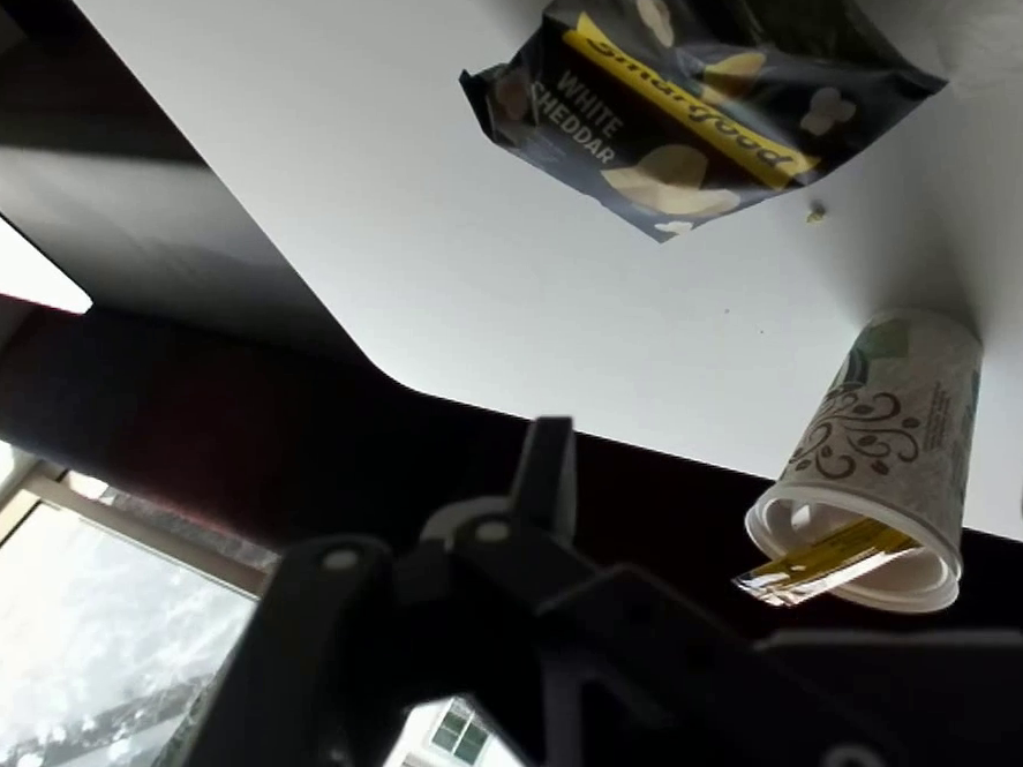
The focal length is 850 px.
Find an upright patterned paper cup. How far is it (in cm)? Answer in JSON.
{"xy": [893, 420], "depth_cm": 35.7}
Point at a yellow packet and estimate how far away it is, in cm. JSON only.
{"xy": [834, 559], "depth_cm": 35.7}
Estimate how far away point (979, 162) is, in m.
0.321
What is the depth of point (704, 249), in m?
0.434
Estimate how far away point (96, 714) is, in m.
2.246
